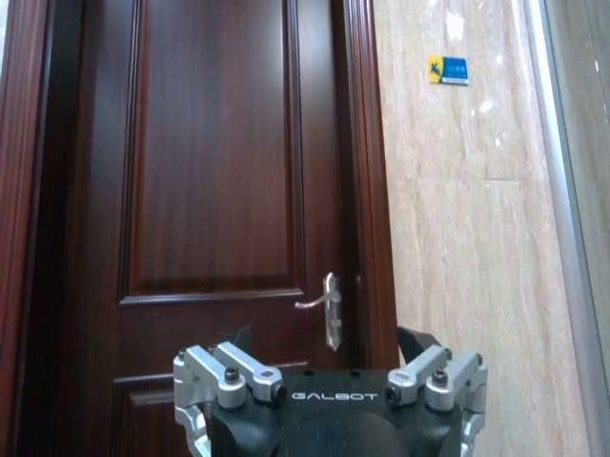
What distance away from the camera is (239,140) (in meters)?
0.82

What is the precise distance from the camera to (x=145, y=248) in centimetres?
73.7

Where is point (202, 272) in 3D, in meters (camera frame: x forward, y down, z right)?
(0.751, 0.084, -0.262)

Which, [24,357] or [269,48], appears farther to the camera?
[269,48]

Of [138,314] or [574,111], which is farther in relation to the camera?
[574,111]

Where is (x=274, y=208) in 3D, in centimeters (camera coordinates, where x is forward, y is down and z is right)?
(80.9, -3.7, -9.3)

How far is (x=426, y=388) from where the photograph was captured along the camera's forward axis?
0.12 metres

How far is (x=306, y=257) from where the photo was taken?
801 millimetres

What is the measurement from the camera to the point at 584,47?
2.881ft

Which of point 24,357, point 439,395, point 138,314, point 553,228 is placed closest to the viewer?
point 439,395

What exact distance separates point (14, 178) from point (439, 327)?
3.063 feet

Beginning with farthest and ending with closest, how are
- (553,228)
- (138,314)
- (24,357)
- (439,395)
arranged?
(553,228), (138,314), (24,357), (439,395)

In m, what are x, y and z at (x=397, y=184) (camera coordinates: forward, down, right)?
(0.775, -0.079, 0.217)

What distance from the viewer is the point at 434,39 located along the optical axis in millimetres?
869

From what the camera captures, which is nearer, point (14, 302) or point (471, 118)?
point (14, 302)

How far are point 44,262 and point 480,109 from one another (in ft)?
3.57

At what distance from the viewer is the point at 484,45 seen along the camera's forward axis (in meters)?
0.90

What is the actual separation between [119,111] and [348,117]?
0.58m

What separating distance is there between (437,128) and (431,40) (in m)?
0.20

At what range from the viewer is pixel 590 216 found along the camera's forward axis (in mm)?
788

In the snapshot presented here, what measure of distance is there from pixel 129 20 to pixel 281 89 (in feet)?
1.40

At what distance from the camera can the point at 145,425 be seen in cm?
67.6

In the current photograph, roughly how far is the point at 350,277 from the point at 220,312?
32.3cm
